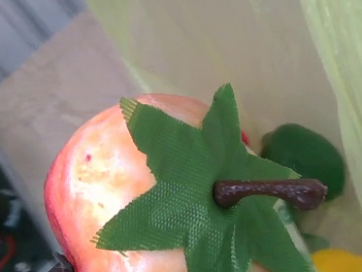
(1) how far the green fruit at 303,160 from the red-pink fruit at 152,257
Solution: 29.4 cm.
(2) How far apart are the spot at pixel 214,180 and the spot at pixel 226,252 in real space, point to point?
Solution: 1.4 cm.
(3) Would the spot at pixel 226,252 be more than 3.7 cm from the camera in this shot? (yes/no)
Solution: Yes.
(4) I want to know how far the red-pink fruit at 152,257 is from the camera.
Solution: 6.8 cm.
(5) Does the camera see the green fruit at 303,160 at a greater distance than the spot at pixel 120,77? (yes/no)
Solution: No.
